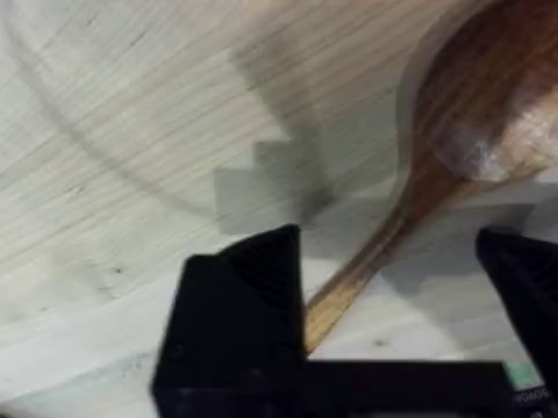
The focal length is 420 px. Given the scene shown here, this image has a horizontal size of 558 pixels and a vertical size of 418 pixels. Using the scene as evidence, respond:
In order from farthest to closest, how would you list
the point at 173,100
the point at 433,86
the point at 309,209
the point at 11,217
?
the point at 11,217 → the point at 309,209 → the point at 173,100 → the point at 433,86

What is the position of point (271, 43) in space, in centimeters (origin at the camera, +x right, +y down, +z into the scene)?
(-0.3, -6.2, 16.0)

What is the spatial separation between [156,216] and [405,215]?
4.71 inches

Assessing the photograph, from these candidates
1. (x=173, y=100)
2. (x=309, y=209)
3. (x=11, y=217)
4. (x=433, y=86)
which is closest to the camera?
(x=433, y=86)

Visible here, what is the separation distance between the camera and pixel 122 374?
0.291 metres

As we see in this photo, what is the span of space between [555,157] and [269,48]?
0.386 ft

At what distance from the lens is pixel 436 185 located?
18.0 cm

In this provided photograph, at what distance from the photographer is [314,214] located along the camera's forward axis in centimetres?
20.1

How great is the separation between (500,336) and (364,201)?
12.4 cm

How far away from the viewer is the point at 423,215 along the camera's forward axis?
0.190 meters

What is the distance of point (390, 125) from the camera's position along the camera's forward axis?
0.173 m

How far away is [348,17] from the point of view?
153 millimetres

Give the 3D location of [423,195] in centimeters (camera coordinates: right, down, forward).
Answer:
(6.4, -0.6, 18.4)

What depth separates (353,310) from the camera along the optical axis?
23.6 cm

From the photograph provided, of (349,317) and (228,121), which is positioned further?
(349,317)

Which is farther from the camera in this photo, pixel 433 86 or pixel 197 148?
pixel 197 148

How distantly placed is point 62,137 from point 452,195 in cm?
17.4

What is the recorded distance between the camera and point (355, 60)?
16.1 centimetres

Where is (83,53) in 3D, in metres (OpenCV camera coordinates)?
(-0.077, -0.061, 0.170)

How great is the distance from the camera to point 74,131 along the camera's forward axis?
0.621 ft

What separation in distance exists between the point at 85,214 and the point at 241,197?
3.16 inches

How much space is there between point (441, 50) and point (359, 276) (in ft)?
0.365

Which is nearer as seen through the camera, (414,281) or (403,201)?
(403,201)
